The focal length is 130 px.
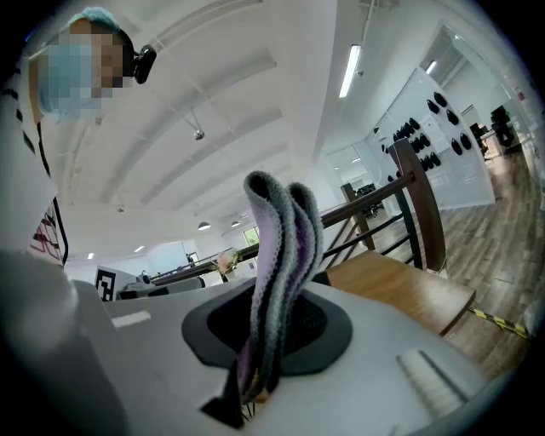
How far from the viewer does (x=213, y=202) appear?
6237 mm

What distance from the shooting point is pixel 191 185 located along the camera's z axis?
14.572ft

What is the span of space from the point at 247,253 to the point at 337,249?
59.5 centimetres

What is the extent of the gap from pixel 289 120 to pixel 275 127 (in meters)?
0.852

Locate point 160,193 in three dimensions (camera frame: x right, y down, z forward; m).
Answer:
(-4.136, -0.857, 3.992)

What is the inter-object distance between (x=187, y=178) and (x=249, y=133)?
8.649 ft

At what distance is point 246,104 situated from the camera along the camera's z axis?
243.6 centimetres

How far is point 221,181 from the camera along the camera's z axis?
5104mm

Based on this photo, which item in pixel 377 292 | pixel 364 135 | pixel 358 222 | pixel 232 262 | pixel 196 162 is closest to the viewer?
pixel 377 292

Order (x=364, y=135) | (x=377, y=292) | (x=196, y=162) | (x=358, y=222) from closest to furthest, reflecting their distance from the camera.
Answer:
(x=377, y=292), (x=358, y=222), (x=364, y=135), (x=196, y=162)

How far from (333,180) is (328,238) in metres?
1.804

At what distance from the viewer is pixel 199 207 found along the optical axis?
6.109m

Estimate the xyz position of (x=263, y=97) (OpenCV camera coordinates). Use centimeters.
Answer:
(-15.2, -278.8, 239.5)

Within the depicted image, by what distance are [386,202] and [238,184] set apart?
218.93 inches

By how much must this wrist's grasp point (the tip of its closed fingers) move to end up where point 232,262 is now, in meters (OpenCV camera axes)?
(-0.195, 0.194, 0.545)

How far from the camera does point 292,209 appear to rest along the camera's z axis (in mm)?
80

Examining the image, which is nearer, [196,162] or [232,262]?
[232,262]

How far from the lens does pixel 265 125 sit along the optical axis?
3261 millimetres

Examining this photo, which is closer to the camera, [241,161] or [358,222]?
[358,222]

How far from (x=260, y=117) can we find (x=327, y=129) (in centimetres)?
206.1

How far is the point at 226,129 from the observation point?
294.7cm

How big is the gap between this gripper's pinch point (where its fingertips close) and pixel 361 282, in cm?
53.1

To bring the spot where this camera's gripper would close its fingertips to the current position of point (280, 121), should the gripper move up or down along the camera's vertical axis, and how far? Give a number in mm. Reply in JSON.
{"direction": "up", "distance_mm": 2847}

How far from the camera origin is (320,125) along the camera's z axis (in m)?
1.639

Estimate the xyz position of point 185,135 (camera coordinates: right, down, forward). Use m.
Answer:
(-2.091, -1.990, 2.547)

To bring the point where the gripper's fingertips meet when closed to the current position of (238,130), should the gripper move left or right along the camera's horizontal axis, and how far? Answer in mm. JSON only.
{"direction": "left", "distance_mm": 876}

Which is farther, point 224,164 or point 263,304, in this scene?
point 224,164
